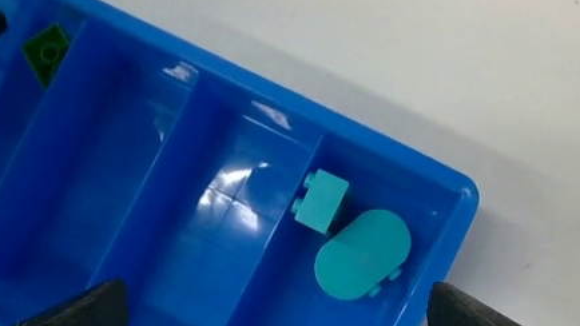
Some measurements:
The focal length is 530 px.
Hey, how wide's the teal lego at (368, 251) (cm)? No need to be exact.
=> Around 4 centimeters
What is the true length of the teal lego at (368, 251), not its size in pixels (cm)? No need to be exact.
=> Around 6 centimeters
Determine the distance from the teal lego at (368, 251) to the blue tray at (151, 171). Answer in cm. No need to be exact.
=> Around 14 centimeters
